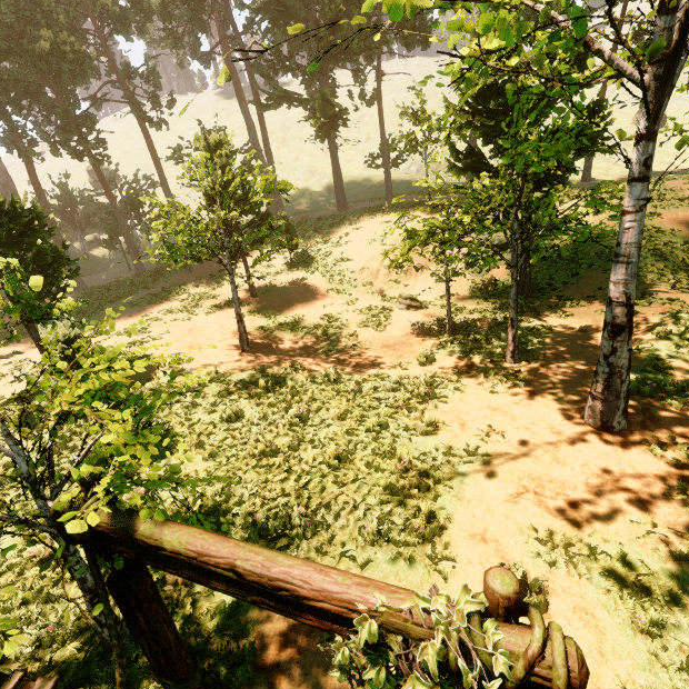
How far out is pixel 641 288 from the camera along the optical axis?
51.2 ft

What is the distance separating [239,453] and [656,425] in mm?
9845

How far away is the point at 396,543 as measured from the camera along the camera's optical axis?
5902 millimetres

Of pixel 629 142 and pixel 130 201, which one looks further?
pixel 629 142

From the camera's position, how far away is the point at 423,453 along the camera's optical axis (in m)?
8.04

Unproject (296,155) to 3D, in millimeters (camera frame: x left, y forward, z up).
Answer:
(7344, 54417, 28724)

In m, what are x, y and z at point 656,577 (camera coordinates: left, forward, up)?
(-4.71, 5.28, -3.52)

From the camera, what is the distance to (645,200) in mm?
6574

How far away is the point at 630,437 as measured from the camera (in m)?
7.84

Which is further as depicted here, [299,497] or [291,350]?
[291,350]

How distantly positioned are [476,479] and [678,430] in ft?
16.3

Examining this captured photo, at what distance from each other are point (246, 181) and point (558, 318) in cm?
1371

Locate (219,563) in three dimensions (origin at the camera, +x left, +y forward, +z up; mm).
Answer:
(830, 2348, -1457)

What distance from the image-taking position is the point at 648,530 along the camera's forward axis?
5901 mm

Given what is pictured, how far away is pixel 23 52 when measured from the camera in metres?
23.6

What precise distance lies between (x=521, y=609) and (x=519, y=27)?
20.4 feet

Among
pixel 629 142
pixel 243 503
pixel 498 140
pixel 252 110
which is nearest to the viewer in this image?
pixel 243 503

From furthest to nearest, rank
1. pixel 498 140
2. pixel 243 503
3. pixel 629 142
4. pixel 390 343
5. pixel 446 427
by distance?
pixel 629 142 > pixel 390 343 > pixel 498 140 > pixel 446 427 > pixel 243 503

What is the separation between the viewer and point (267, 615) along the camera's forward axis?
5209mm

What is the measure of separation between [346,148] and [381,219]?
35.9 meters

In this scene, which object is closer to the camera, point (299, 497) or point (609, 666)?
point (609, 666)

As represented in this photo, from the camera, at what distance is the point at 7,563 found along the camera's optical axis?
20.1 feet

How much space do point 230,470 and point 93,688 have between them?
403cm
